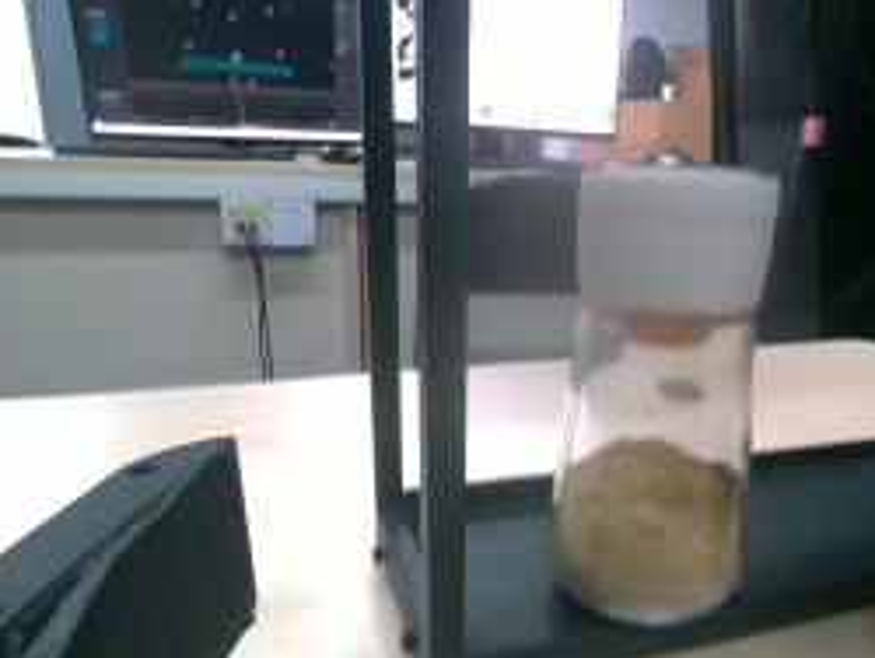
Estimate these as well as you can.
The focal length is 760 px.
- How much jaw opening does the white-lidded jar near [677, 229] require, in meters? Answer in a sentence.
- The white-lidded jar near [677, 229] has a width of 0.063m.
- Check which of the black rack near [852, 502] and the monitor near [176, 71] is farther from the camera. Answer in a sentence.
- Of the black rack near [852, 502] and the monitor near [176, 71], the one farther from the camera is the monitor.
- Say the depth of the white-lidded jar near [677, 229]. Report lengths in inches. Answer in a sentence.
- The range from the camera to the white-lidded jar near [677, 229] is 8.9in.
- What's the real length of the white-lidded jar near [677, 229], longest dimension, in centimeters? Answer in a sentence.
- The overall length of the white-lidded jar near [677, 229] works out to 14.7cm.
